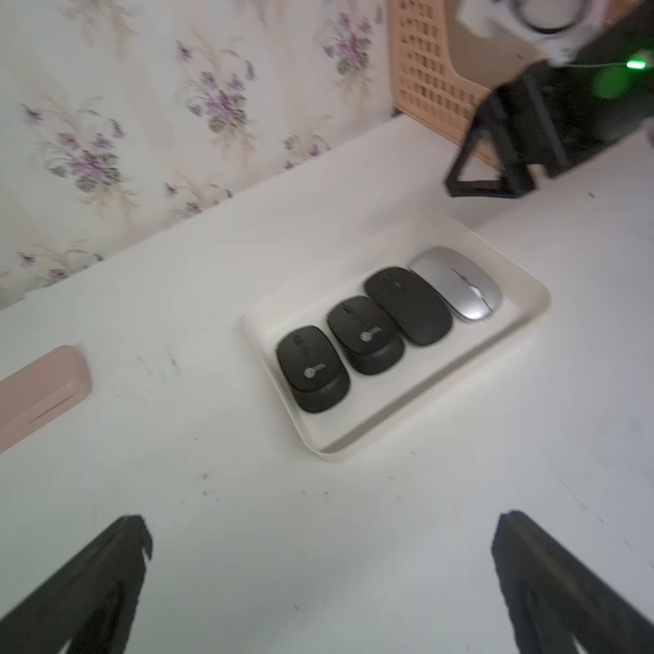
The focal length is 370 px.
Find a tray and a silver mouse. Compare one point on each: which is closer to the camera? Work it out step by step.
Tray: at (377, 403), depth ≈ 35.6 cm
Silver mouse: at (461, 282), depth ≈ 41.5 cm
Comparison: 35.6 < 41.5
Closer: tray
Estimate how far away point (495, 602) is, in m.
0.257
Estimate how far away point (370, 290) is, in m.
0.418
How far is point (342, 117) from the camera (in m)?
0.648
